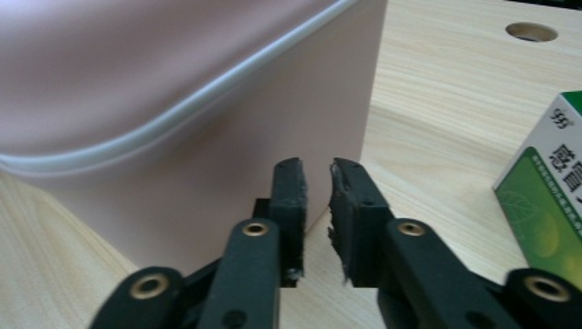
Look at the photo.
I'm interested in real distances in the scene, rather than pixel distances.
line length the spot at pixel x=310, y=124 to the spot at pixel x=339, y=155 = 6.9cm
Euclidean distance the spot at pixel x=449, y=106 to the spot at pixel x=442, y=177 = 8.4cm
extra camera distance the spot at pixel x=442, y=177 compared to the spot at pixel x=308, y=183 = 5.5cm
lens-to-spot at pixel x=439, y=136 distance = 23.4cm
